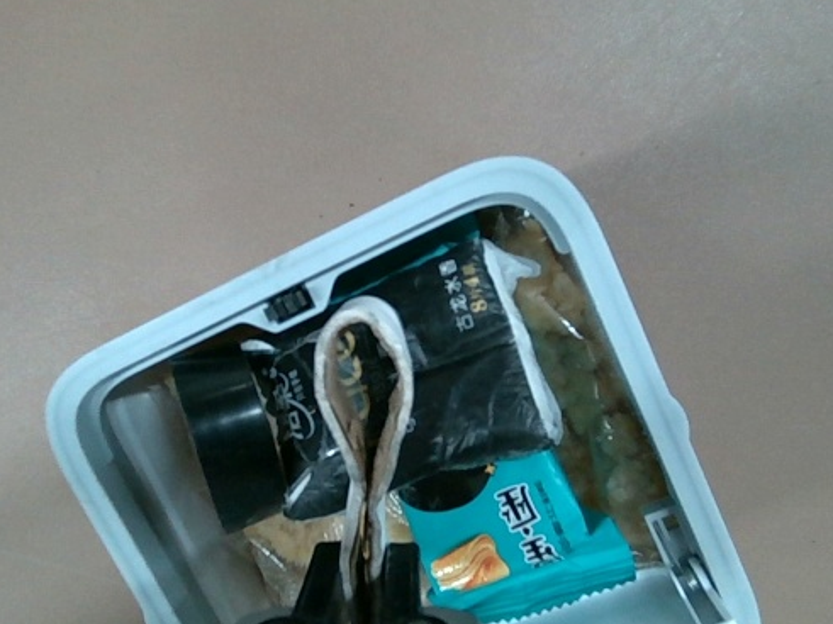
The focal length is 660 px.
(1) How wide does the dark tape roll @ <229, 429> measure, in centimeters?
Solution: Approximately 2.0 centimeters.
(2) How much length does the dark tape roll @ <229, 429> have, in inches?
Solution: Somewhere around 1.8 inches.
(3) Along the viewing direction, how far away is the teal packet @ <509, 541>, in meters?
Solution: That's 0.180 meters.
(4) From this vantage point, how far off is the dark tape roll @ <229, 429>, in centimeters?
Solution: Depth: 16.9 centimeters.
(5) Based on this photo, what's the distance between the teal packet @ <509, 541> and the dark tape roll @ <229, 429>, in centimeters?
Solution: About 8.1 centimeters, straight-line.
